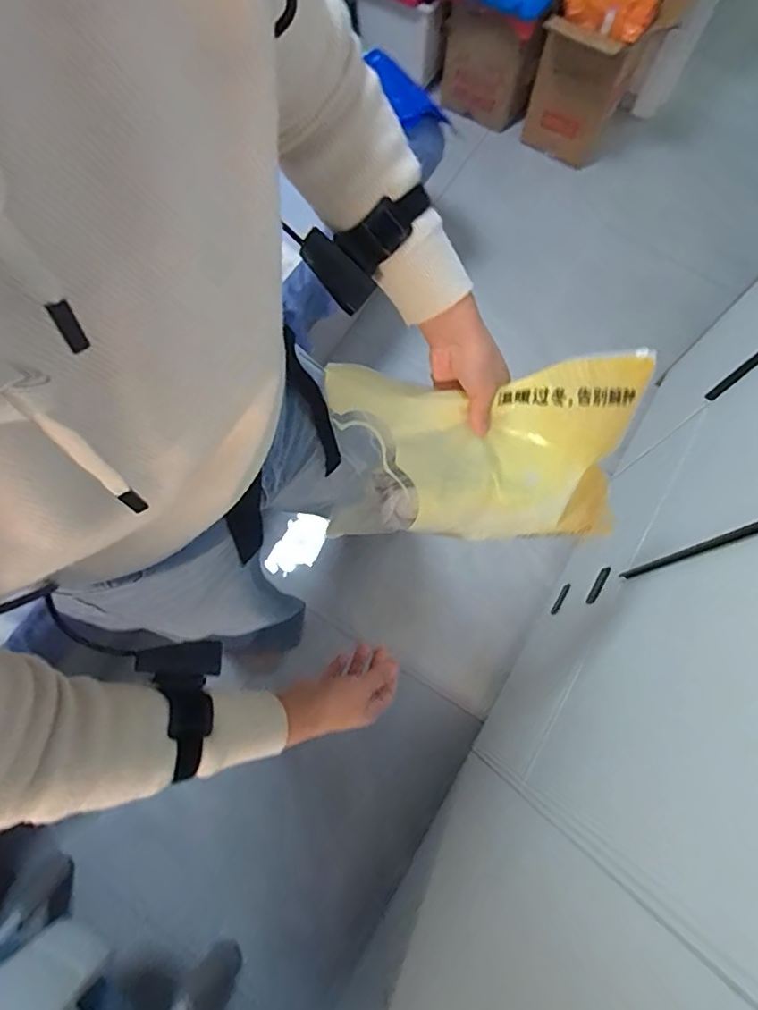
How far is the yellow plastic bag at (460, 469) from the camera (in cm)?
56.5
